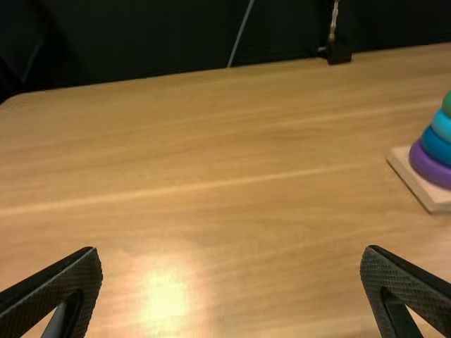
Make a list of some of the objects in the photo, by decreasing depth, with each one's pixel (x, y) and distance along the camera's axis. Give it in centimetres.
- colorful ring stacking toy: [433, 171], 25.1 cm
- colorful ring stacking toy: [437, 148], 24.6 cm

